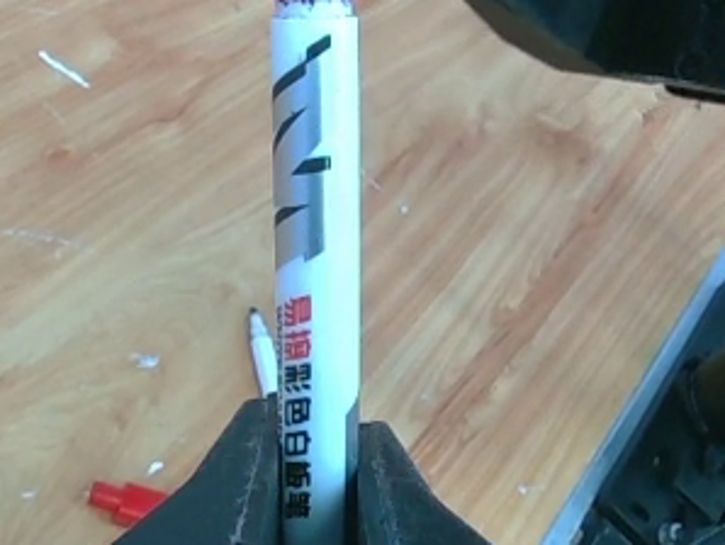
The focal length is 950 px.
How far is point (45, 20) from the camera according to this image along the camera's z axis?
1.410 ft

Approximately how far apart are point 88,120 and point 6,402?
13.9cm

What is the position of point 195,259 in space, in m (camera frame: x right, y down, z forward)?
(-0.070, -0.005, 0.400)

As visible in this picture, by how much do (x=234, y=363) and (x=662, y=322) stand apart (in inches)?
9.91

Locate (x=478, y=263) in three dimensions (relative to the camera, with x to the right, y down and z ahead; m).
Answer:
(0.057, -0.004, 0.474)

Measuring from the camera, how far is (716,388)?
457 millimetres

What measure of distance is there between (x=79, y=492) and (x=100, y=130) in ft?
0.54

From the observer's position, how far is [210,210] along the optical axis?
1.368 ft

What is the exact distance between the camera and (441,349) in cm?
43.7

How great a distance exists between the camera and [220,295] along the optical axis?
0.40 meters

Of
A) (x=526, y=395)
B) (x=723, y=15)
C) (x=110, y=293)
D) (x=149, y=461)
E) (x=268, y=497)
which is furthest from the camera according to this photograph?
(x=526, y=395)

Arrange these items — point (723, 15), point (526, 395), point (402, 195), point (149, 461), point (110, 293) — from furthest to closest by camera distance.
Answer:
1. point (402, 195)
2. point (526, 395)
3. point (110, 293)
4. point (149, 461)
5. point (723, 15)

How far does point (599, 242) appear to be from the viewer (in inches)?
20.75

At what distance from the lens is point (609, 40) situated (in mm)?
207

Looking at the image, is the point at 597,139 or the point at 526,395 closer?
the point at 526,395

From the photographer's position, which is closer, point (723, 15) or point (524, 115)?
point (723, 15)

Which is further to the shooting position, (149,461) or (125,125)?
(125,125)

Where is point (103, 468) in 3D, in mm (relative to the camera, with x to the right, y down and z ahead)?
(-93, 70, 336)

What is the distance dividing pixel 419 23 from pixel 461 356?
21.6 cm

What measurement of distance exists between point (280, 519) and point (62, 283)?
0.27 meters

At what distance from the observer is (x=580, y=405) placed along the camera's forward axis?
1.501 feet

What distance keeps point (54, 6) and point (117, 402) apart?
19.8 centimetres

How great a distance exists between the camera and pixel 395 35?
53.9cm
